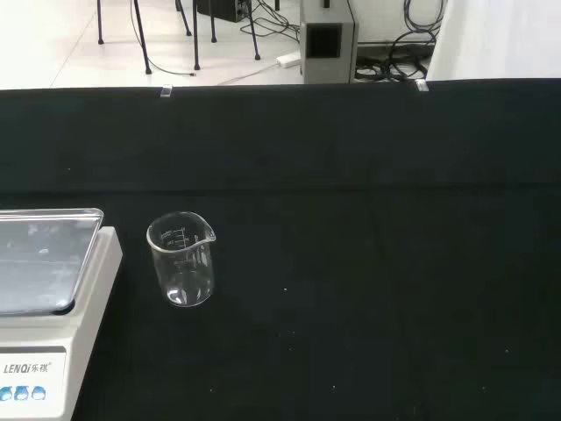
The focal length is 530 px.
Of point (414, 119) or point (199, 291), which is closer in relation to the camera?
point (199, 291)

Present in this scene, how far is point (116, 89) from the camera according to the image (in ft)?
3.36

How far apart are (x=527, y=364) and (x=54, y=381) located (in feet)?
1.58

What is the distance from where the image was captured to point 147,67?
7.945 feet

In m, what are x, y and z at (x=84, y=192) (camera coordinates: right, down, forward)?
(-0.292, -0.028, 0.793)

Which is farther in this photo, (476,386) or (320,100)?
(320,100)

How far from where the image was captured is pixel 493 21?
1.49 meters

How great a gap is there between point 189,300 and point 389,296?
0.786 feet

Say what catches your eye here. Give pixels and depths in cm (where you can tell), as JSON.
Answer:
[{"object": "scale", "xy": [44, 299], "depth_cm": 54.5}, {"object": "beaker", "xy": [181, 258]}]

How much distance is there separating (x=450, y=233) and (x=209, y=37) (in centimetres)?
226.8

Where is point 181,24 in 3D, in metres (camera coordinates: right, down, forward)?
(-0.531, -0.981, 2.833)

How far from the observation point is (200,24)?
9.243 ft

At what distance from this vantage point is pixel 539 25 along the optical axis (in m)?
1.30

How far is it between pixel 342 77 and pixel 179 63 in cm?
82.3

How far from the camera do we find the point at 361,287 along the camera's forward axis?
0.66m

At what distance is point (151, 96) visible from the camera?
3.306 feet

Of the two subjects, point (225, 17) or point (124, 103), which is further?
point (225, 17)

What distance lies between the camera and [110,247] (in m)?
0.63
